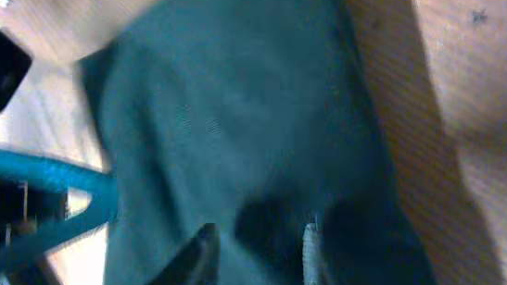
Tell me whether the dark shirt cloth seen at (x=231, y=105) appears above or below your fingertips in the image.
Above.
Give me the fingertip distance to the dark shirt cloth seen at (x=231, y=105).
About 8 cm.
